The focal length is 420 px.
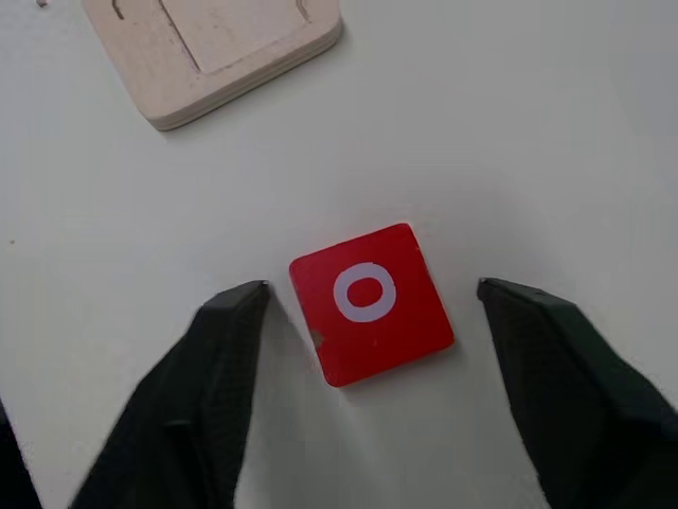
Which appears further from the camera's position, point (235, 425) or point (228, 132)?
point (228, 132)

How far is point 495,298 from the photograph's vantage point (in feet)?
0.303

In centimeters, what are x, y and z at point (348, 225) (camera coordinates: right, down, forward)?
(0.4, -0.8, 11.2)

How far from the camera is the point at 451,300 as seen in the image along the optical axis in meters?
0.109

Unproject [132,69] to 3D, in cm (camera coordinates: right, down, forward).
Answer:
(-5.5, -5.0, 11.2)

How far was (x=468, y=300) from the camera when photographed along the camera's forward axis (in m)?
0.109

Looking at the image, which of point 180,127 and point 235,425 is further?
point 180,127

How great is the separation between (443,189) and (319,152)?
3.6 centimetres

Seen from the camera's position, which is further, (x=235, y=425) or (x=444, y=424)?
(x=444, y=424)

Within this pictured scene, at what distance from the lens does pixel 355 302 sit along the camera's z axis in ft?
0.327

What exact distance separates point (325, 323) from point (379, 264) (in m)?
0.019

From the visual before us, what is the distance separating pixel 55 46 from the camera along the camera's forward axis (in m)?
0.120

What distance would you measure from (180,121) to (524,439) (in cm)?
11.3

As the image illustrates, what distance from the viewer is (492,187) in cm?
11.5

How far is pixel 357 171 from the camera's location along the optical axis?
0.115 metres

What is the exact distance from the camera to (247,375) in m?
0.082

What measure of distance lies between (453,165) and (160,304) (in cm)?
8.7

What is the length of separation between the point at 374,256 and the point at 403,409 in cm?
3.9

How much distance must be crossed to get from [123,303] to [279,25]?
0.086 m

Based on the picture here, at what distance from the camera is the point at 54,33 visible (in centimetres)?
12.1

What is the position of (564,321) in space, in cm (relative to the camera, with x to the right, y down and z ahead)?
(4.0, 1.2, 7.2)
